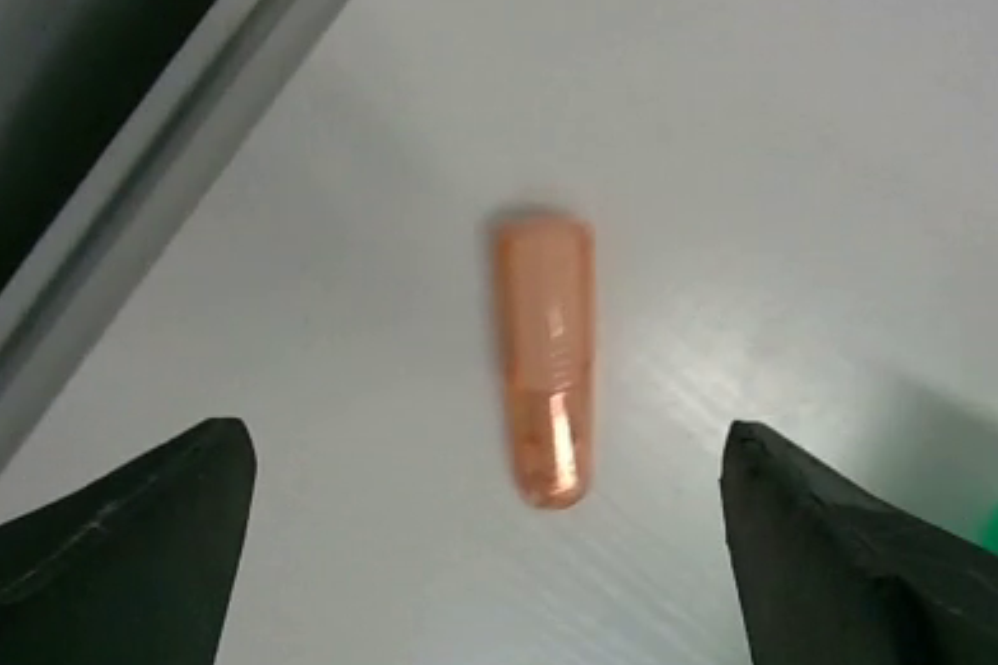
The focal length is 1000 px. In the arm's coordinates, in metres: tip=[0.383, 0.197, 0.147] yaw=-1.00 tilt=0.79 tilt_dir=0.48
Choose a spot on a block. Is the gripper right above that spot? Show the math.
Block: pixel (543, 355)
Spot straight below the gripper: (462, 338)
Offset right in the picture ≈ 0.023 m
Offset up in the picture ≈ -0.004 m
Picture right, in the arm's axes = (cos(yaw), sin(yaw)) = (cos(-1.00), sin(-1.00)) = (0.540, -0.841)
Picture up, in the arm's axes = (-sin(yaw), cos(yaw)) = (0.841, 0.540)
Move = offset right × picture right + offset up × picture up = 0.023 × (0.540, -0.841) + (-0.004) × (0.841, 0.540) = (0.009, -0.022) m
Target = tip + move = (0.383, 0.197) + (0.009, -0.022) = (0.392, 0.175) m
Distance to move = √(0.009² + (-0.022)²) = 0.024 m
Lined up (within 0.02 m)? 0.024 ≥ 0.02, so no
